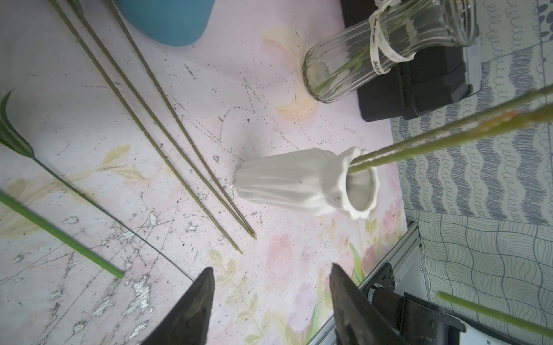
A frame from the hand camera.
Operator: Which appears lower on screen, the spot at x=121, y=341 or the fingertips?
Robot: The spot at x=121, y=341
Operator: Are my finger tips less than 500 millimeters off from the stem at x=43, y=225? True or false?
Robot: True
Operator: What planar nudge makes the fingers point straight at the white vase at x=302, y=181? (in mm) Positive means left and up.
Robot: (-25, 5)
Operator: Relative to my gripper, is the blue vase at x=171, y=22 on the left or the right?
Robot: left
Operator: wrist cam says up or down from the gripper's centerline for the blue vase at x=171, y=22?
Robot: up
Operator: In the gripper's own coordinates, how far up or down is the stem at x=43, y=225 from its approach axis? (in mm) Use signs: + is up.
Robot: -34
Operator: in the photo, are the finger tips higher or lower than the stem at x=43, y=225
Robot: Lower
